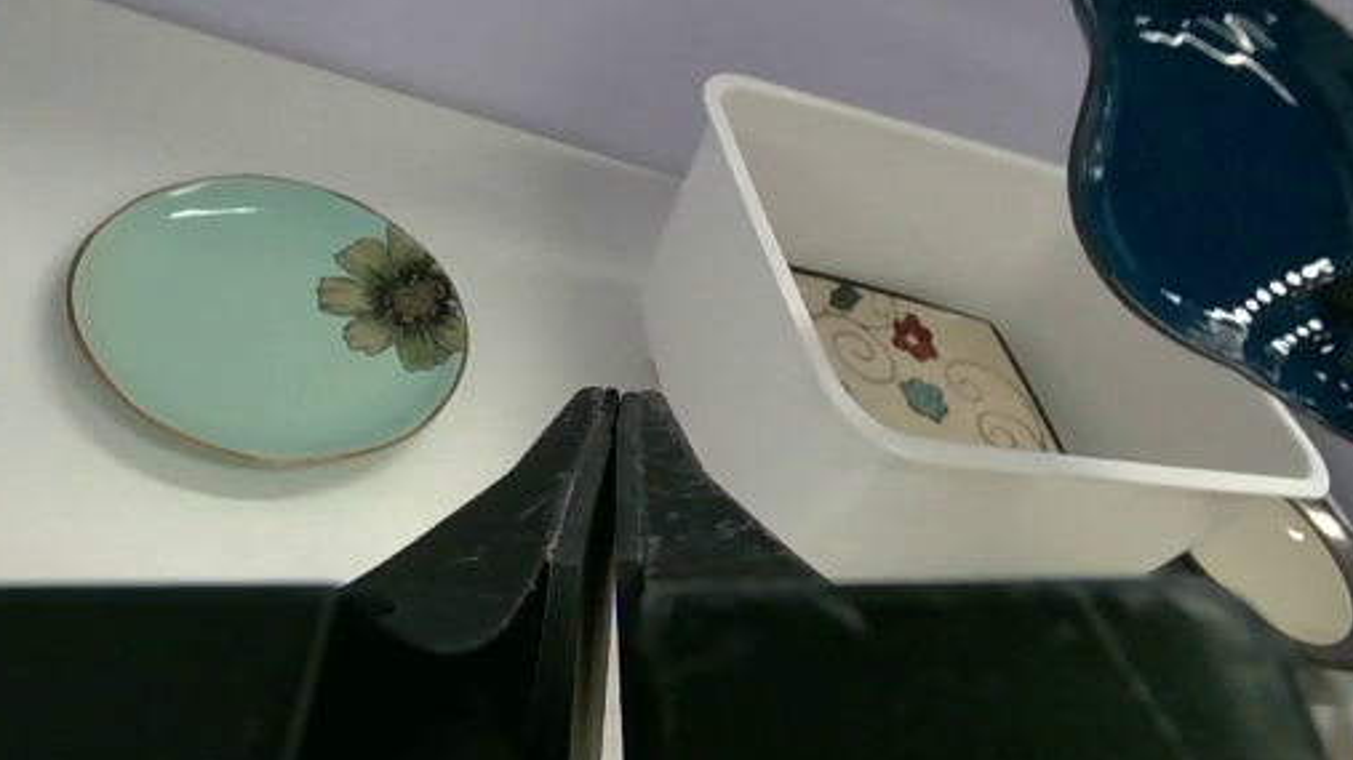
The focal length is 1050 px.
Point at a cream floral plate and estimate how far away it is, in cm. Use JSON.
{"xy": [930, 369], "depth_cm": 70.5}
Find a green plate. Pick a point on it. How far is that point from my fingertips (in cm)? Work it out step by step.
Where the fingertips would meet: at (614, 406), depth ~ 14.9 cm
Green plate: at (260, 316), depth ~ 54.3 cm
Forward = object depth - fingertip depth = 54.3 - 14.9 = 39.4 cm
Right of the fingertips ~ -20.0 cm
Down from the fingertips ~ -0.4 cm
Distance = sqrt(forward**2 + right**2 + down**2) = sqrt(39.4**2 + (-20.0)**2 + (-0.4)**2) = 44.2 cm
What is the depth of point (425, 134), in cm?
71.7
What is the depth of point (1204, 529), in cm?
56.6
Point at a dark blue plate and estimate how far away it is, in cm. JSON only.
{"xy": [1244, 156], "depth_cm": 39.3}
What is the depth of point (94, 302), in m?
0.50
